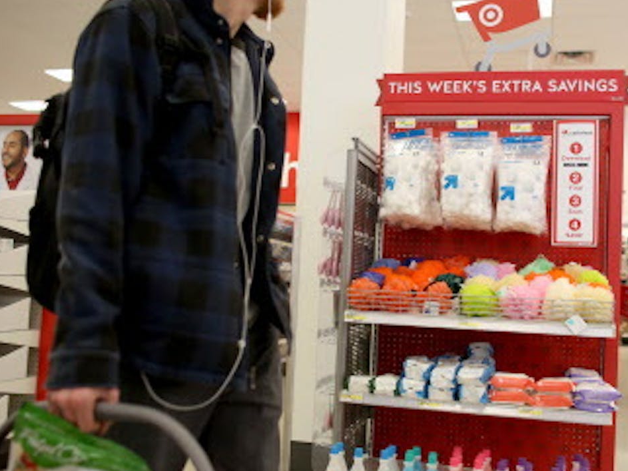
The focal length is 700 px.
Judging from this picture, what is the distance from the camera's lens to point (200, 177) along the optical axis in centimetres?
127

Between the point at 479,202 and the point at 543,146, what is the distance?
1.26 feet

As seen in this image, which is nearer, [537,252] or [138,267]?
[138,267]

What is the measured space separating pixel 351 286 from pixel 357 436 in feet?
2.61

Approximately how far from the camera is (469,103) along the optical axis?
128 inches

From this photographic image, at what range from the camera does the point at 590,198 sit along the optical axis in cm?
306

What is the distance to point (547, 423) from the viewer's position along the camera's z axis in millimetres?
3114

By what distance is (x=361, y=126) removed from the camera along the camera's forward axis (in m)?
4.01

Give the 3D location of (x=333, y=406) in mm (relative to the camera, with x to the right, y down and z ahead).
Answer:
(84, 733, 3003)

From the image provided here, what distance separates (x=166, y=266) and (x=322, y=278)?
2122 millimetres

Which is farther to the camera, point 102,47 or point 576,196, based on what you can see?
point 576,196

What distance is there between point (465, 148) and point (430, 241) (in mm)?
565

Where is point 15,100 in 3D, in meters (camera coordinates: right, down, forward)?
(-5.46, -2.48, 13.43)

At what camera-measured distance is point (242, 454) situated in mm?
1420

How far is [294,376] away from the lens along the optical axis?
4046mm

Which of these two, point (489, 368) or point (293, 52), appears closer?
point (489, 368)

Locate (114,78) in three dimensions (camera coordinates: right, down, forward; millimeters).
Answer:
(-333, -264, 1216)

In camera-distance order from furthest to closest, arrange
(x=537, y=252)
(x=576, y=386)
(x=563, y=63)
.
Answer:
(x=563, y=63)
(x=537, y=252)
(x=576, y=386)

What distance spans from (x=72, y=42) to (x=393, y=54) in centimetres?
705

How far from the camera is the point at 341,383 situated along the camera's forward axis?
293 cm

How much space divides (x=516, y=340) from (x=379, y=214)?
87 centimetres

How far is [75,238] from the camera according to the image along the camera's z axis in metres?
1.14

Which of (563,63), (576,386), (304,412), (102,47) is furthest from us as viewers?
(563,63)
